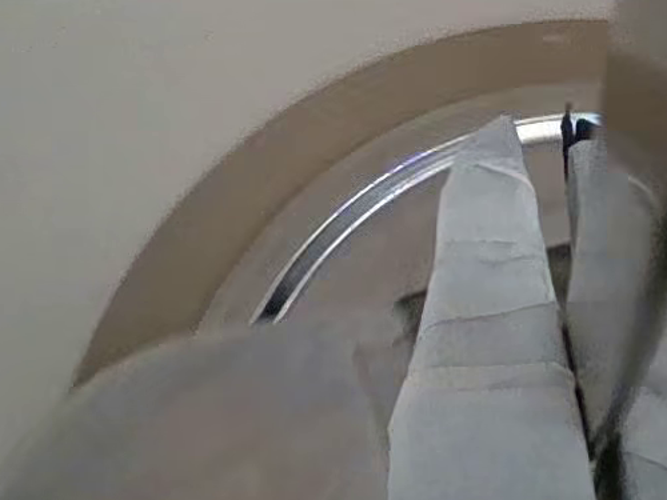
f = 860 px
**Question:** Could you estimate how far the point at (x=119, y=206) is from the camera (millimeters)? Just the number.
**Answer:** 292

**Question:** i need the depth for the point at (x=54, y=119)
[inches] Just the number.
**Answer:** 12.2

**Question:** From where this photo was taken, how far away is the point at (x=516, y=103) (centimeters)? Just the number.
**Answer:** 27.9

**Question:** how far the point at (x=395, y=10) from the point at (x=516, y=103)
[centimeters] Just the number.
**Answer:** 6.1

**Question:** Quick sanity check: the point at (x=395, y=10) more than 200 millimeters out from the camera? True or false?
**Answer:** true

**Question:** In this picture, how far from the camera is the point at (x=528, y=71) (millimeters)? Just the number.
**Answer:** 284

